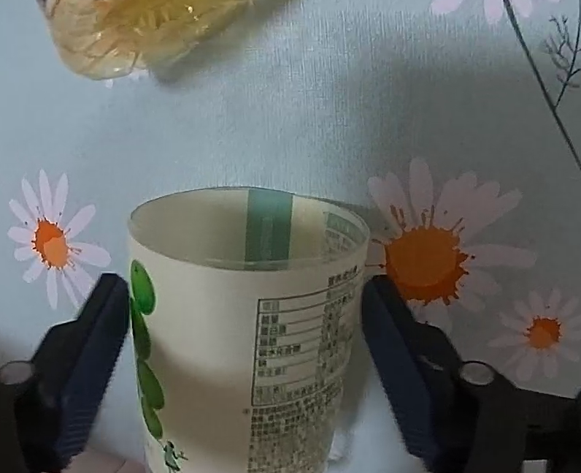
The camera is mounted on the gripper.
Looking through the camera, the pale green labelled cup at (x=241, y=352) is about 9.5 cm away.
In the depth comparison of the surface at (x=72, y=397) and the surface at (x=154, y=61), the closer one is the surface at (x=72, y=397).
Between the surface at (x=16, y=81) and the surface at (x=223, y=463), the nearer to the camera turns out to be the surface at (x=223, y=463).
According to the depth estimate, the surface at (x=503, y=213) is 12.7 cm from the camera.
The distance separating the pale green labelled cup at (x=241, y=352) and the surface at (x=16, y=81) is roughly 15.5 cm.
